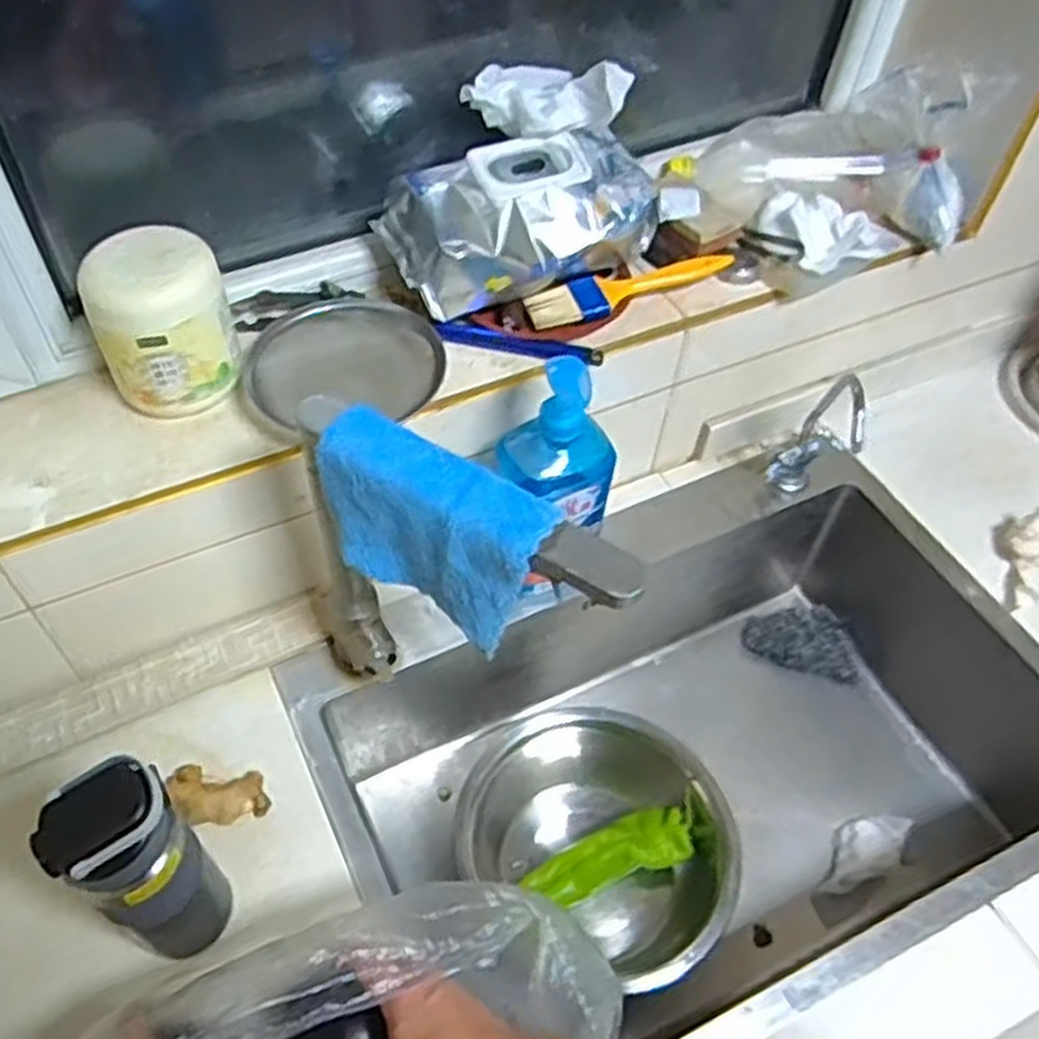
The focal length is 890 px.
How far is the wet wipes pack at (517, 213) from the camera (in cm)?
77.8
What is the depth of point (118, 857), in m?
0.570
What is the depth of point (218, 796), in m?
0.721
